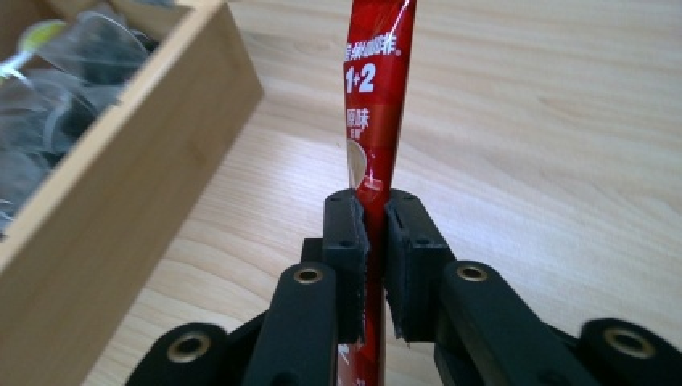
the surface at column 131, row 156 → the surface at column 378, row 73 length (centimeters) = 13.3
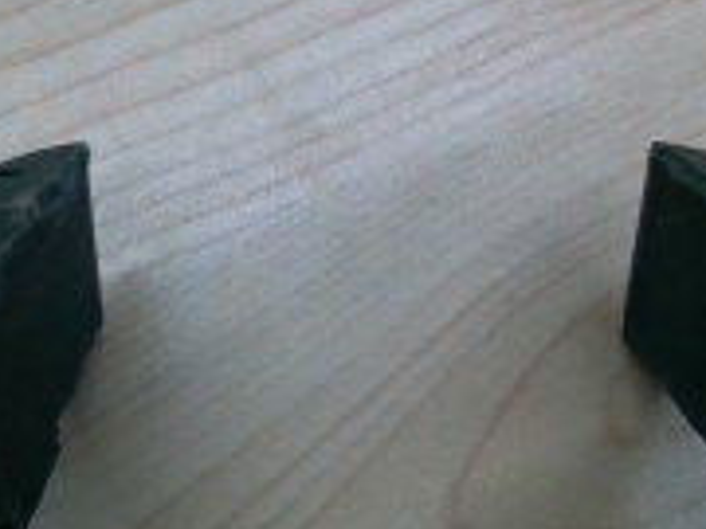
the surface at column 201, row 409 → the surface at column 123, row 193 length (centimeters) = 3.1
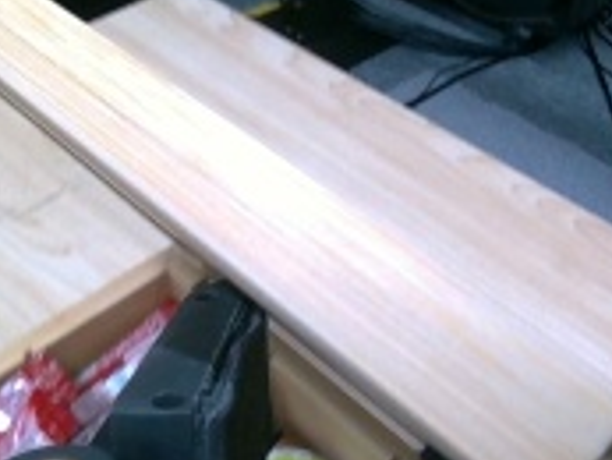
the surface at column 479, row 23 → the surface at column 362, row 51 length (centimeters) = 26.6
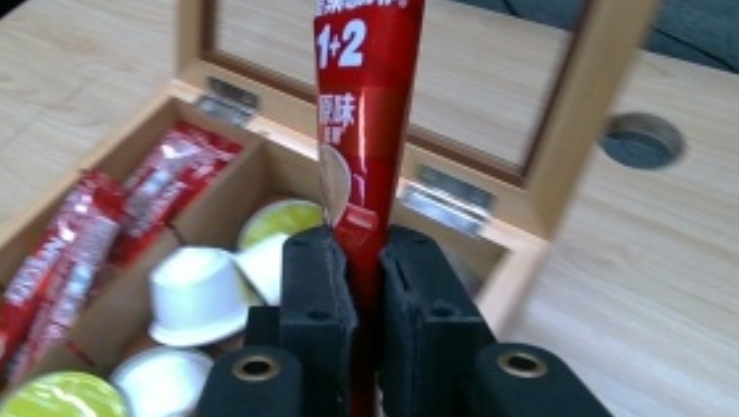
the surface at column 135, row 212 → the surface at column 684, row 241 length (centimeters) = 29.8
